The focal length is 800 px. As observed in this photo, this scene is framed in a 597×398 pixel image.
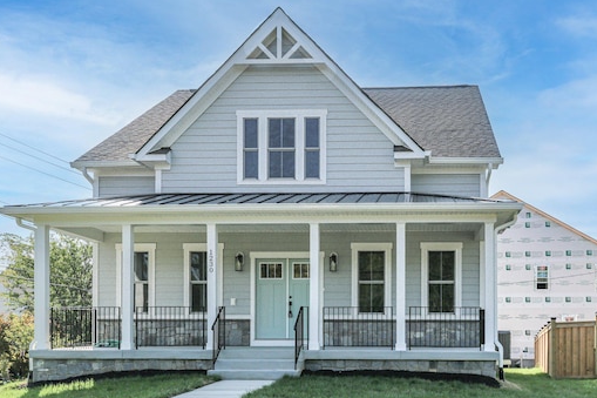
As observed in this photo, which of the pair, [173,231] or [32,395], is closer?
[32,395]

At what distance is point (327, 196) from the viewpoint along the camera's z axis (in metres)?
16.6

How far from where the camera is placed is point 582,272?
2058 inches

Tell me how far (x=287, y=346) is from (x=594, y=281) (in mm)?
39697

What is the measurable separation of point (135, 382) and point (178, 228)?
4.11 metres

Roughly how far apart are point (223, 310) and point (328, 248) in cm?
279

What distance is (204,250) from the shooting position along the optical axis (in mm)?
18320

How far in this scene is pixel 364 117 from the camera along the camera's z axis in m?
17.5

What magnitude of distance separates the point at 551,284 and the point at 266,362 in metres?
41.4

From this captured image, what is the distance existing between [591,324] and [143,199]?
10725mm

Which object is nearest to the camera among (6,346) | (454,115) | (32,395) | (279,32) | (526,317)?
(32,395)

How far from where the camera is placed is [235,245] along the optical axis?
1822cm

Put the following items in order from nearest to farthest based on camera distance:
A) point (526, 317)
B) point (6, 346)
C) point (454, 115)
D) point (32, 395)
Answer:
point (32, 395) → point (454, 115) → point (6, 346) → point (526, 317)

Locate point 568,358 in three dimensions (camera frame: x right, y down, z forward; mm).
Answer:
(6250, 3699, 18805)

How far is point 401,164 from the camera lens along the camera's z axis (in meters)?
17.4

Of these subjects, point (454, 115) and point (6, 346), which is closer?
point (454, 115)

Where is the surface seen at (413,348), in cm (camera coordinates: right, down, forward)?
(242, 314, 1702)

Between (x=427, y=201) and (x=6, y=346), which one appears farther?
(x=6, y=346)

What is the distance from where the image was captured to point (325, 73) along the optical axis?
17576 mm

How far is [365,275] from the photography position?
59.1 feet

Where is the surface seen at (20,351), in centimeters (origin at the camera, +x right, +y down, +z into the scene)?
(-1366, 749, 3904)

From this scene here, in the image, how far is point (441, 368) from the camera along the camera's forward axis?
15.3m

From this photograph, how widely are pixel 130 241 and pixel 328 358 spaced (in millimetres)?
4453
